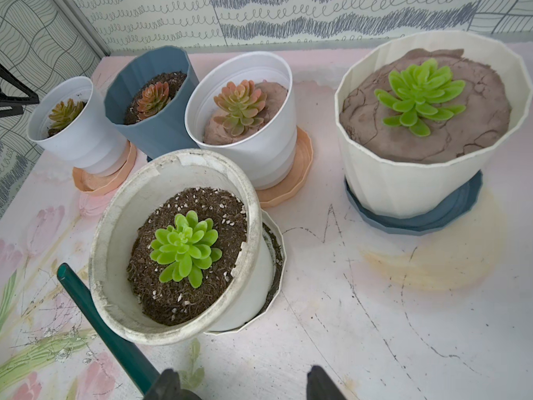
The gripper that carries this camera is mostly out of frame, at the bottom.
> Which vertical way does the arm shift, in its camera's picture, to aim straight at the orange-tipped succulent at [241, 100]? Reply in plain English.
To be aimed dead at the orange-tipped succulent at [241, 100], I should move in my camera view up.
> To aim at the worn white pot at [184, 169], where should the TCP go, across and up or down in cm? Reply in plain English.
For the TCP to aim directly at the worn white pot at [184, 169], the required in-plane correction is 5.9 cm to the left and 2.0 cm up.
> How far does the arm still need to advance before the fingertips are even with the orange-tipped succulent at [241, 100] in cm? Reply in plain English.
Along the tool axis, the orange-tipped succulent at [241, 100] sits beyond the tool tip by 25.8 cm.
